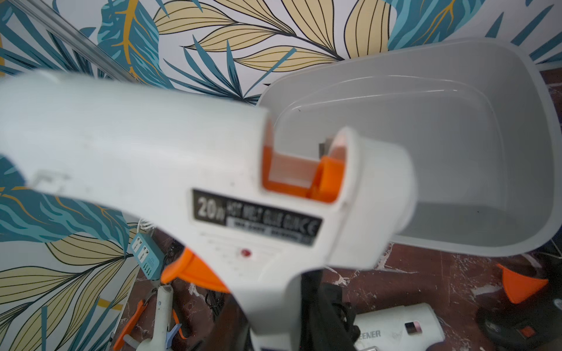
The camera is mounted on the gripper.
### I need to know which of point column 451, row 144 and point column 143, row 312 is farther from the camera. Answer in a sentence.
Looking at point column 451, row 144 and point column 143, row 312, the one further back is point column 143, row 312.

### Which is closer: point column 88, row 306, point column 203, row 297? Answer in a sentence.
In this photo, of point column 88, row 306 and point column 203, row 297, the one closer to the camera is point column 203, row 297.

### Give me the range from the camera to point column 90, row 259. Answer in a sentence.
By my estimate, point column 90, row 259 is 538 millimetres from the camera.

